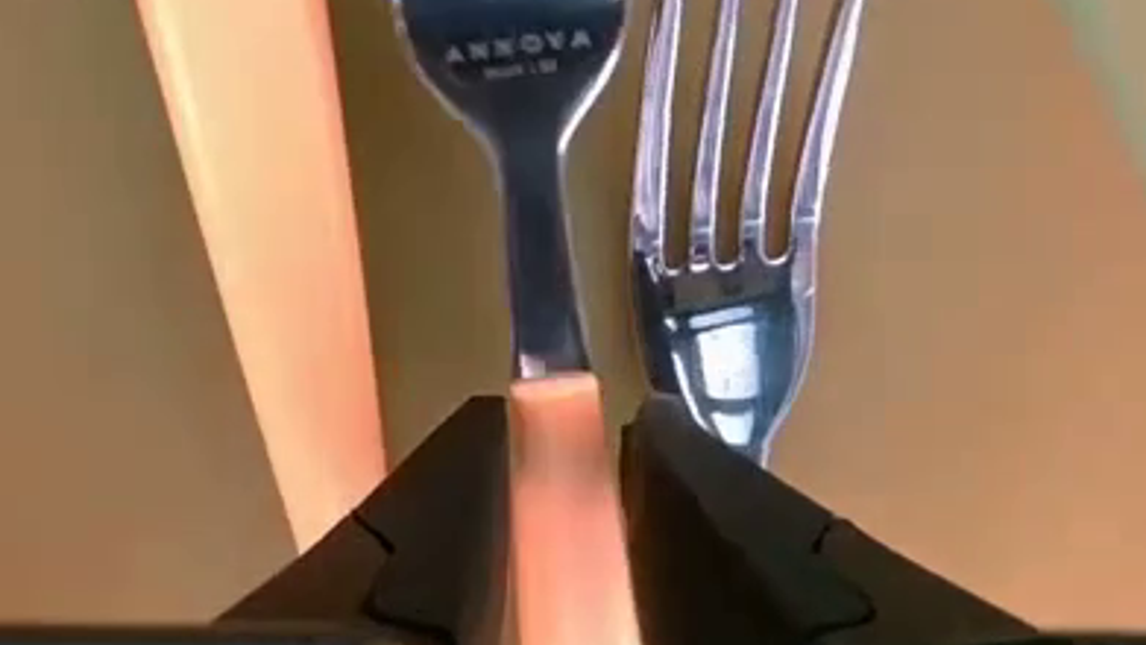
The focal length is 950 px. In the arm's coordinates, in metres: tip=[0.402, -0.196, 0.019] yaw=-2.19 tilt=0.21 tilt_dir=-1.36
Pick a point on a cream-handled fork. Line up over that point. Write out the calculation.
Cream-handled fork: at (508, 10)
Spot straight below the gripper: (568, 441)
Error right in the image ~ -0.007 m
Error up in the image ~ 0.048 m
Image right, in the arm's axes = (cos(yaw), sin(yaw)) = (cos(-2.19), sin(-2.19)) = (-0.580, -0.814)
Image up, in the arm's axes = (-sin(yaw), cos(yaw)) = (0.814, -0.580)
Move = error right * image right + error up * image up = -0.007 * (-0.580, -0.814) + 0.048 * (0.814, -0.580) = (0.043, -0.022) m
Target = tip + move = (0.402, -0.196) + (0.043, -0.022) = (0.445, -0.218) m
Distance to move = sqrt(0.043**2 + (-0.022)**2) = 0.048 m
Lined up before moving (within 0.02 m)? 0.048 >= 0.02, so no
